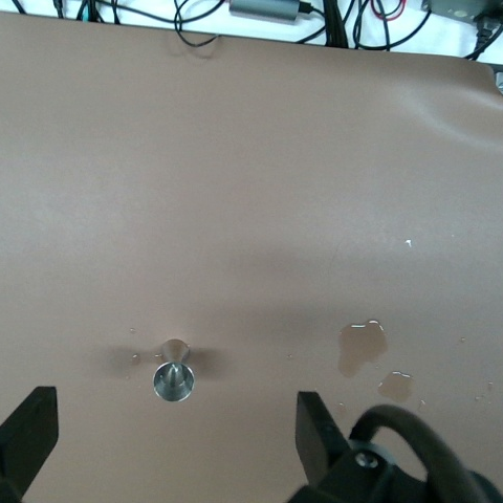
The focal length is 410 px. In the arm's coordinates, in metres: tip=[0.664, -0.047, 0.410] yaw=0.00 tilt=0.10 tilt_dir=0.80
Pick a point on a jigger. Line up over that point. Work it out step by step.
Jigger: pixel (174, 377)
Spot straight below the gripper: (176, 294)
Error right in the picture ≈ -0.004 m
Error up in the picture ≈ -0.086 m
Picture right, in the arm's axes = (cos(yaw), sin(yaw)) = (cos(0.00), sin(0.00)) = (1.000, 0.000)
Picture up, in the arm's axes = (-sin(yaw), cos(yaw)) = (0.000, 1.000)
Move = error right · picture right + error up · picture up = -0.004 · (1.000, 0.000) + (-0.086) · (0.000, 1.000) = (-0.004, -0.086) m
New position = tip + move = (0.664, -0.047) + (-0.004, -0.086) = (0.660, -0.133) m
Distance to move = √((-0.004)² + (-0.086)²) = 0.086 m
Lined up to begin with (within 0.02 m)? 0.086 ≥ 0.02, so no
